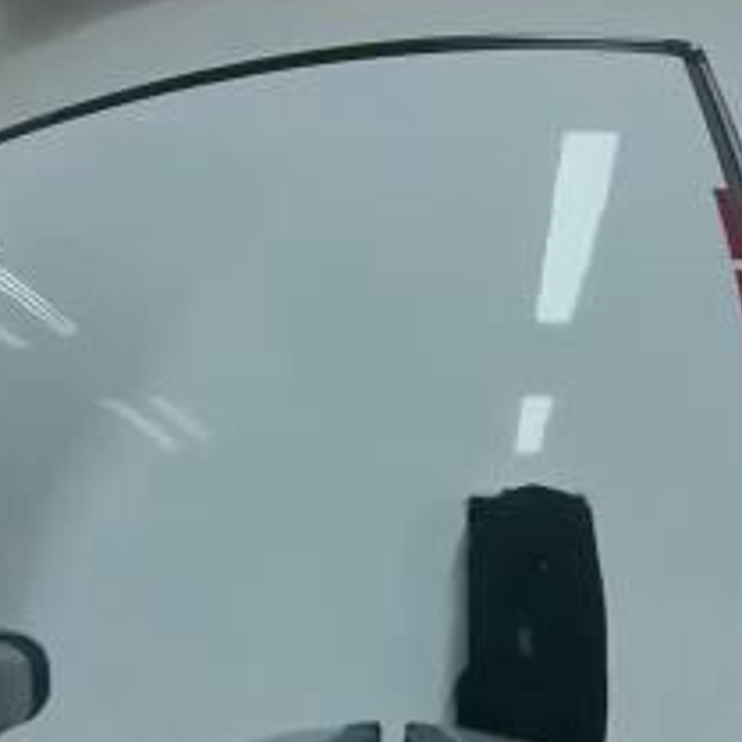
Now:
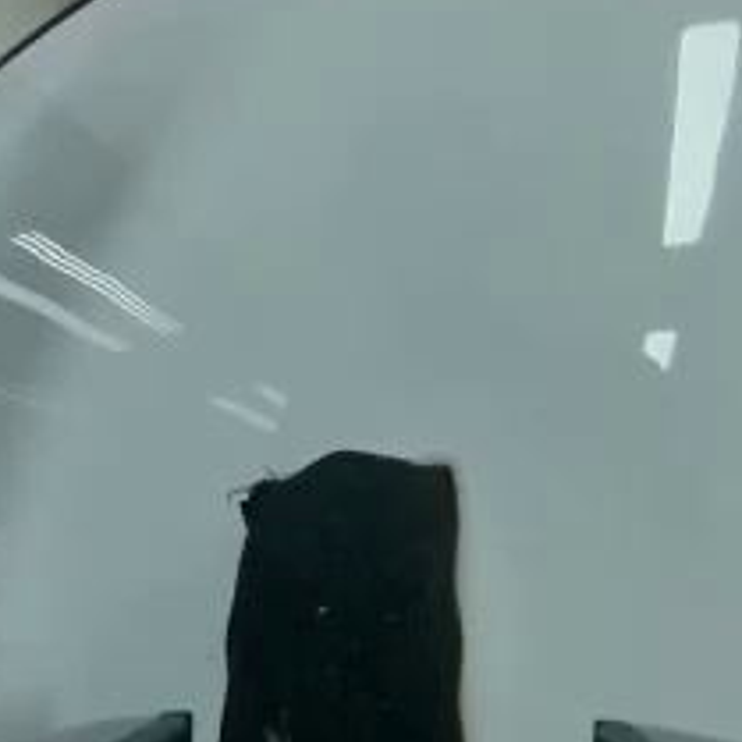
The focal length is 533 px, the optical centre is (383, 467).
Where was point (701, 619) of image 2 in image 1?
[57, 711]
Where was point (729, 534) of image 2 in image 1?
[72, 679]
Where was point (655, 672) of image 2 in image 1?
[40, 727]
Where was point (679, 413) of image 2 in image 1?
[67, 621]
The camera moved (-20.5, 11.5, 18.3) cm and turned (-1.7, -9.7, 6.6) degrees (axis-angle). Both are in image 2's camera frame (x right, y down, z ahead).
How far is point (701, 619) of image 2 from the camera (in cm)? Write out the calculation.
In image 1: (57, 711)
Lens distortion: too large to triangulate
Depth by eye ~ 12.0 cm
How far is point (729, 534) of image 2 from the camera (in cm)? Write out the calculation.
In image 1: (72, 679)
Lens distortion: too large to triangulate
Depth by eye ~ 12.2 cm
